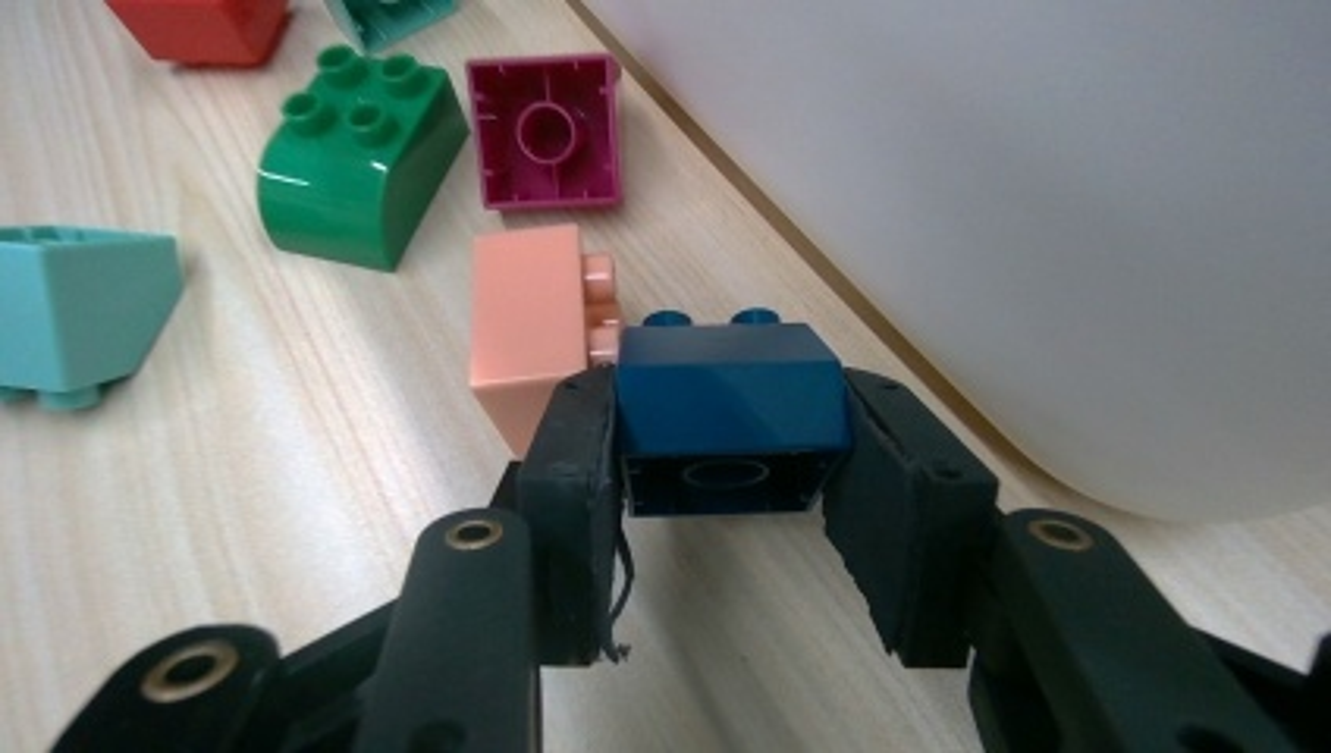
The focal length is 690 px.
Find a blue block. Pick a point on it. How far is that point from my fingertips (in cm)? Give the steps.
Where the fingertips would meet: at (718, 415), depth ≈ 11.2 cm
Blue block: at (726, 390), depth ≈ 8.7 cm
Ahead = object depth - fingertip depth = 8.7 - 11.2 = -2.5 cm
Right of the fingertips ≈ -0.1 cm
Down from the fingertips ≈ -0.5 cm
Straight-line distance = √(ahead² + right² + down²) = √((-2.5)² + (-0.1)² + (-0.5)²) = 2.6 cm
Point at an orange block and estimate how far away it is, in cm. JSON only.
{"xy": [547, 321], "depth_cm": 11.4}
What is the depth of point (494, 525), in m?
0.067
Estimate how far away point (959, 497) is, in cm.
6.9
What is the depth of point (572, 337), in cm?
11.2
